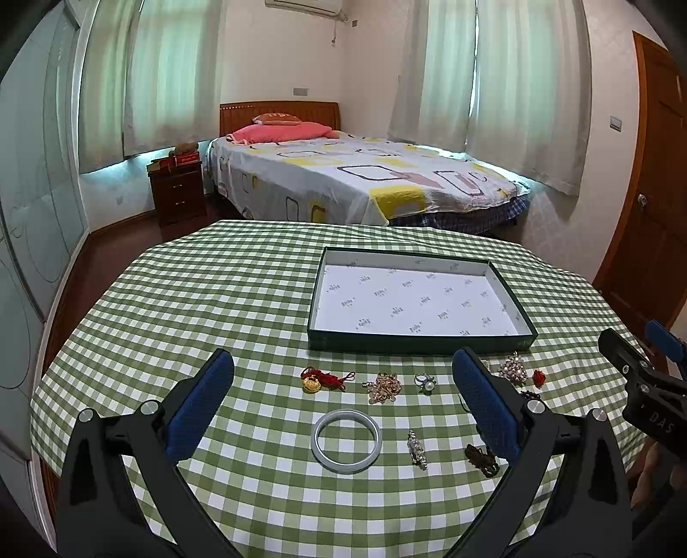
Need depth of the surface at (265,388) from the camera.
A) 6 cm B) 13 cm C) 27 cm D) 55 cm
C
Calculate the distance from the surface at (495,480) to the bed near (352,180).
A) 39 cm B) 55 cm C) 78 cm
C
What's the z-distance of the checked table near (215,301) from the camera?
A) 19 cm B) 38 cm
B
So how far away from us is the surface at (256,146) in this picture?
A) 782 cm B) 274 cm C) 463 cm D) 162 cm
D
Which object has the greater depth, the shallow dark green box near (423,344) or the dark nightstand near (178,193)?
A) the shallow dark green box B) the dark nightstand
B
